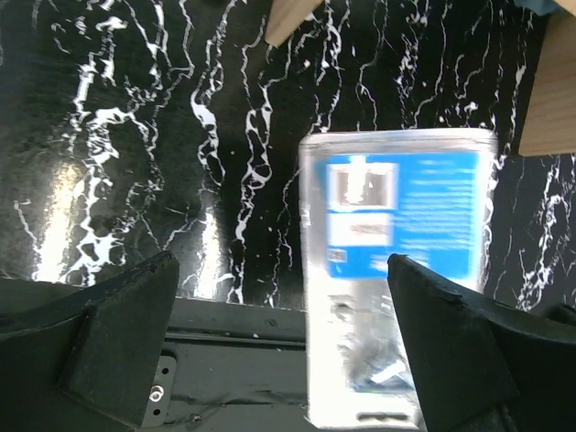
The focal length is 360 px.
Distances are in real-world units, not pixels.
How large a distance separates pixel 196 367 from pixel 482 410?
0.319 meters

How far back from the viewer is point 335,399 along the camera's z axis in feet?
0.763

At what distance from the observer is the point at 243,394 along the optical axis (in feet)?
1.212

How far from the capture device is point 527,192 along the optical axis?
1.672ft

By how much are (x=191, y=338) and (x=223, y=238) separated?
0.104m

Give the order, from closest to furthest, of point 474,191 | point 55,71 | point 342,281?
point 474,191
point 342,281
point 55,71

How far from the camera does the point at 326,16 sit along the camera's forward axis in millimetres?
374

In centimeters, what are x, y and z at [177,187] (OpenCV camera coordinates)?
(-10.3, -2.7, 33.3)

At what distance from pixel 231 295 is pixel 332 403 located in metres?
0.159

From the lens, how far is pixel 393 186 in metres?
0.189

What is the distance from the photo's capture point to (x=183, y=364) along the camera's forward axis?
346 millimetres

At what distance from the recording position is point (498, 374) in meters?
0.076

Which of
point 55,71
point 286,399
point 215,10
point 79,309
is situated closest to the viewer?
point 79,309

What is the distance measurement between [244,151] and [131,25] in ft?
0.475

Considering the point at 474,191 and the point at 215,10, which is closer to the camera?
the point at 474,191

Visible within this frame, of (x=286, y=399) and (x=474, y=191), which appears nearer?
(x=474, y=191)

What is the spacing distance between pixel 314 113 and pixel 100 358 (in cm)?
33.2

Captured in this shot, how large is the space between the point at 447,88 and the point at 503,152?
128 millimetres

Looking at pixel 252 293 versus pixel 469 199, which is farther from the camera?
pixel 252 293

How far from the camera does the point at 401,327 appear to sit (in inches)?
5.41

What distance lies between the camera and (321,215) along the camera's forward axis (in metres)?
0.201

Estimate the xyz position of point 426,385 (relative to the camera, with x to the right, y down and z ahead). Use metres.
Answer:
(0.044, 0.055, 0.113)

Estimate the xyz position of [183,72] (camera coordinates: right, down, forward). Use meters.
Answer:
(-0.096, -0.131, 0.327)
